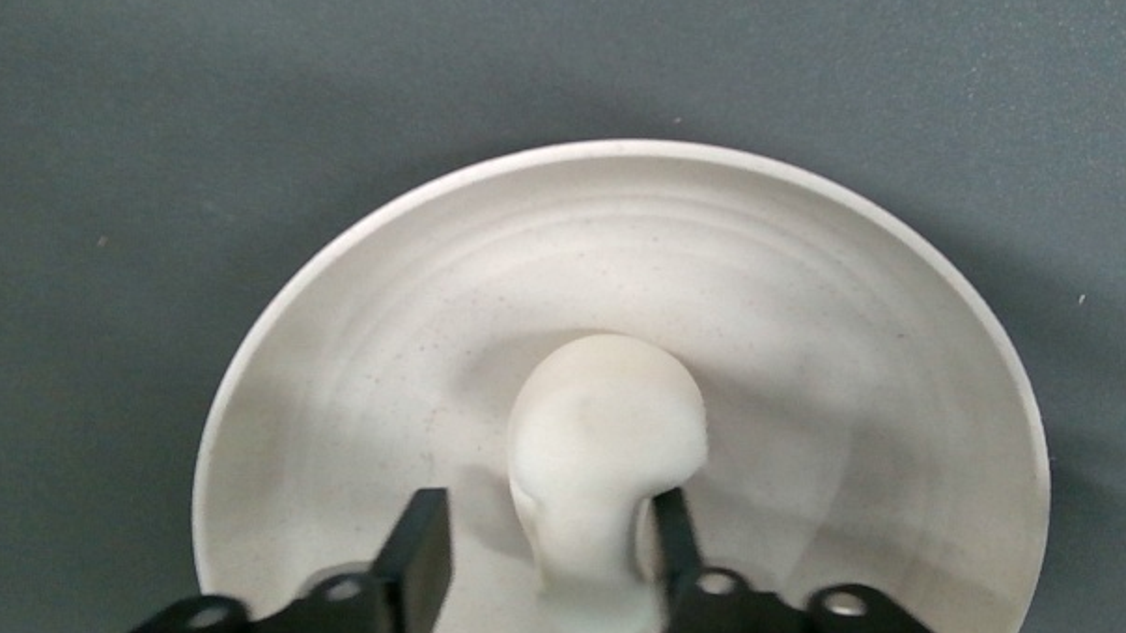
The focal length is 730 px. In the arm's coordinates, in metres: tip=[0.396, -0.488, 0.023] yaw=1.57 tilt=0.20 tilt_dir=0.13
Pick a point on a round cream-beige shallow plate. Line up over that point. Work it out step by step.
Round cream-beige shallow plate: at (871, 370)
Spot straight below the gripper: (550, 558)
Gap right in the image ≈ 0.077 m
Gap up in the image ≈ 0.036 m
Image right, in the arm's axes = (cos(yaw), sin(yaw)) = (cos(1.57), sin(1.57)) = (0.001, 1.000)
Image up, in the arm's axes = (-sin(yaw), cos(yaw)) = (-1.000, 0.001)
Move = gap right × image right + gap up × image up = 0.077 × (0.001, 1.000) + 0.036 × (-1.000, 0.001) = (-0.036, 0.077) m
Goal = tip + move = (0.396, -0.488) + (-0.036, 0.077) = (0.360, -0.411) m
Length of the move = √((-0.036)² + 0.077²) = 0.085 m
Lined up before the move (within 0.02 m)? 0.085 ≥ 0.02, so no
